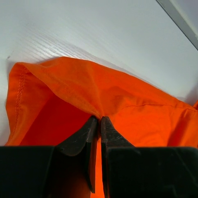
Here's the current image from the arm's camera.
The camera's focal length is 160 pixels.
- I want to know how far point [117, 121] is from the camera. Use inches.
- Maybe 11.3 inches.
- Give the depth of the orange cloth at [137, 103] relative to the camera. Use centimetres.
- 30.3 centimetres or so.
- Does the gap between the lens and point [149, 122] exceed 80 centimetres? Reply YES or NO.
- NO
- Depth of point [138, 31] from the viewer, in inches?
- Estimated at 10.7 inches.
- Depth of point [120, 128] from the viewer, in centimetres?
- Close to 29.6 centimetres.
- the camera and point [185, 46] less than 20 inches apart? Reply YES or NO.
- YES
